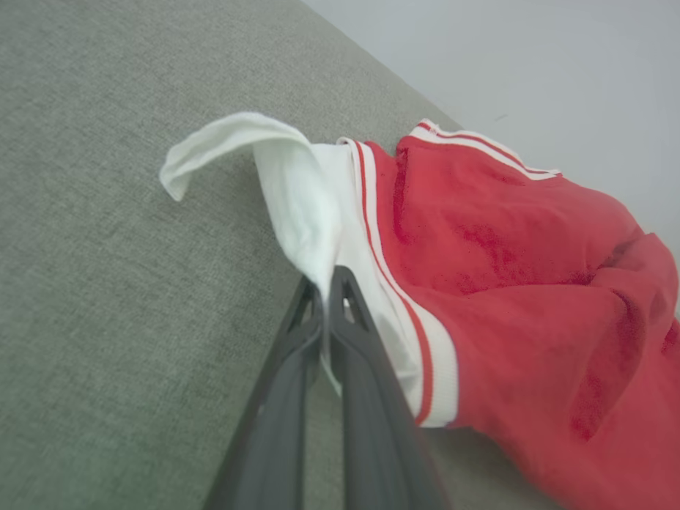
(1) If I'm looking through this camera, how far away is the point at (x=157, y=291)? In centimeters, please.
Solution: 12.2 cm.
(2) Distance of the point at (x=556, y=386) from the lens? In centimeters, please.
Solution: 14.3 cm.
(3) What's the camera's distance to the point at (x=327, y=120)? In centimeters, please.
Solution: 22.7 cm.
